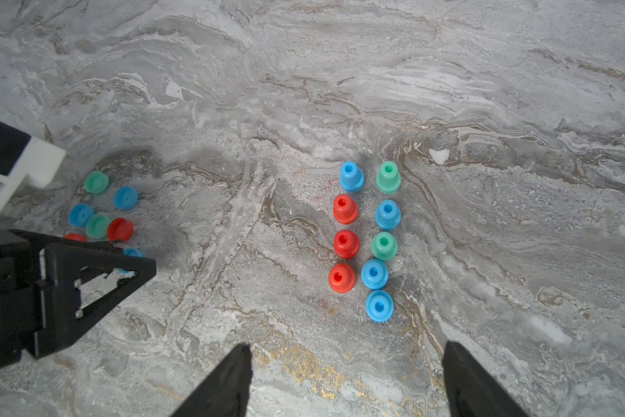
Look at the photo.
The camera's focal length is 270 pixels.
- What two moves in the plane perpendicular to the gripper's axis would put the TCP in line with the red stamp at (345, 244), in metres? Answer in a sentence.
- The sideways and vertical offset from the gripper's axis to the red stamp at (345, 244) is 0.005 m left and 0.053 m down.
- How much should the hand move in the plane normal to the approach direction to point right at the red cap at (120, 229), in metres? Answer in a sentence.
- The sideways and vertical offset from the gripper's axis to the red cap at (120, 229) is 0.263 m left and 0.075 m down.
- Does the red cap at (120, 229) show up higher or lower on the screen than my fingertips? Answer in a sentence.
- The red cap at (120, 229) is higher in the image.
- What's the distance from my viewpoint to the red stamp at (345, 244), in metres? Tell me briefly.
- Approximately 0.248 m.
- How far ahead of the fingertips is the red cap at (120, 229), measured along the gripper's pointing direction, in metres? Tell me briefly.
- The red cap at (120, 229): 0.202 m.
